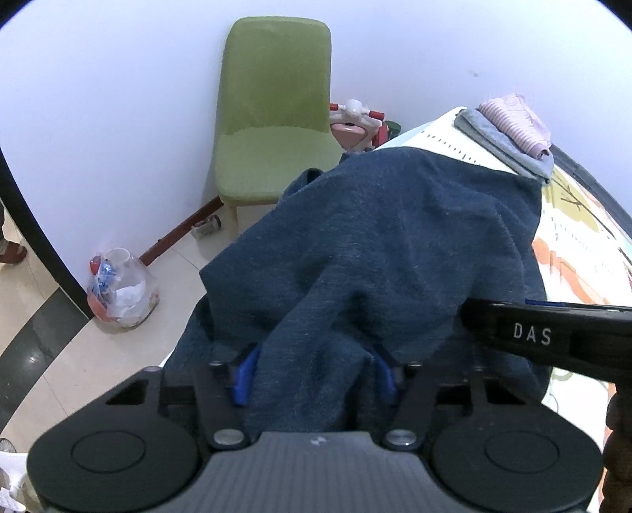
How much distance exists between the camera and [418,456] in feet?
0.169

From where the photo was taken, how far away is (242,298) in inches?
5.38

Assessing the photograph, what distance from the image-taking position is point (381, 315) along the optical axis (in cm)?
13.0

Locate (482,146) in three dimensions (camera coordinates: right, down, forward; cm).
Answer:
(33.8, -27.3, 49.7)

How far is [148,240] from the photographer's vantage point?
98.1 cm

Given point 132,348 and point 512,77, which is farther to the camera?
point 512,77

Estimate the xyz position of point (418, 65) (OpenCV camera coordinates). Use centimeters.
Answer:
(61.0, -128.4, 136.6)

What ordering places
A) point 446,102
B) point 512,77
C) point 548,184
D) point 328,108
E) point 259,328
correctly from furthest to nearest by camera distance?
point 446,102, point 512,77, point 328,108, point 548,184, point 259,328

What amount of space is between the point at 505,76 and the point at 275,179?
153.1 cm

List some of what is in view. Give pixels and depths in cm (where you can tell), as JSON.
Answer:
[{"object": "plastic bag", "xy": [119, 292], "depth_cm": 75.8}, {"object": "dark blue denim garment", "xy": [395, 245]}, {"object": "green chair", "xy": [273, 118], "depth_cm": 92.3}, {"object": "toy scooter", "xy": [356, 122], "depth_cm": 126.0}]

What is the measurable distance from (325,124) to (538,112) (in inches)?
53.03

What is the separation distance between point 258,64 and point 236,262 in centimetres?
96.7

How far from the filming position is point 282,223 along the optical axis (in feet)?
0.477

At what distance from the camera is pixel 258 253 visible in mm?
142

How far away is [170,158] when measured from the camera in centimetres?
86.6

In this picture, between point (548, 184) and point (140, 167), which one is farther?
point (140, 167)

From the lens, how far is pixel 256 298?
0.443 feet

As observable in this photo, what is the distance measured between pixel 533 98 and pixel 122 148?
199.2 cm
